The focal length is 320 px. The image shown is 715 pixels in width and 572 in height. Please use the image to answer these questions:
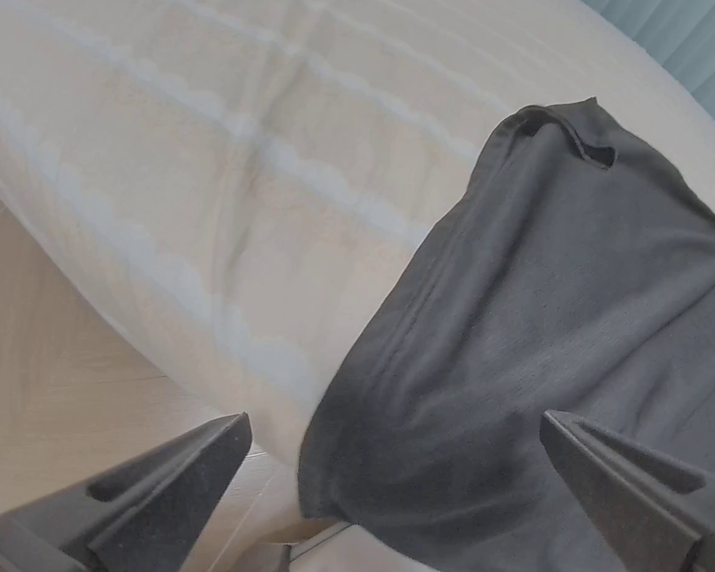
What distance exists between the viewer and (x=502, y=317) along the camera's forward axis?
131 millimetres

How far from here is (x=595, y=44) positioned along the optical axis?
39.4 cm

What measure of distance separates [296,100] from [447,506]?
0.208 m

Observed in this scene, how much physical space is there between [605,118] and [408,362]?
29.9 cm

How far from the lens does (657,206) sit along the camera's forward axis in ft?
0.655

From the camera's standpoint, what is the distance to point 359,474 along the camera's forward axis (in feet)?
0.369

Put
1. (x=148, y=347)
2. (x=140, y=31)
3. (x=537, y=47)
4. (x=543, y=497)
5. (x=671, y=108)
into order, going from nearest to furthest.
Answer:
(x=543, y=497) → (x=148, y=347) → (x=140, y=31) → (x=537, y=47) → (x=671, y=108)

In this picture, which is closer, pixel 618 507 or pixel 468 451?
pixel 618 507

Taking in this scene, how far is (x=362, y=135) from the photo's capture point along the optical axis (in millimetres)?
159

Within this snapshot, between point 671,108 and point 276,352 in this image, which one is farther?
point 671,108

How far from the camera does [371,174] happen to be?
0.490 ft

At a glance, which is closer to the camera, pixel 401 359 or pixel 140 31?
pixel 401 359

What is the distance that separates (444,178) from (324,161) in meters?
0.063

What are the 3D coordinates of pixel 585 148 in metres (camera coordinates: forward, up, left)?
(0.190, 0.103, -0.170)

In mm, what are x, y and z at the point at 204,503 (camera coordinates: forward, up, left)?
(72, -57, 41)

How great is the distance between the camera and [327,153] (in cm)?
14.9

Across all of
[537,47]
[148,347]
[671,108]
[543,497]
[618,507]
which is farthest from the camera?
[671,108]

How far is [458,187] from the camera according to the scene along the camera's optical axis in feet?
0.520

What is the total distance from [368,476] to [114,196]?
0.159 metres

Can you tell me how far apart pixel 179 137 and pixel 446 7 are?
0.325m

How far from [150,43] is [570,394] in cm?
31.5

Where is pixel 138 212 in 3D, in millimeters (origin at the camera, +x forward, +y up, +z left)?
(123, 30, 95)

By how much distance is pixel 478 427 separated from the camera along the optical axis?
0.370ft
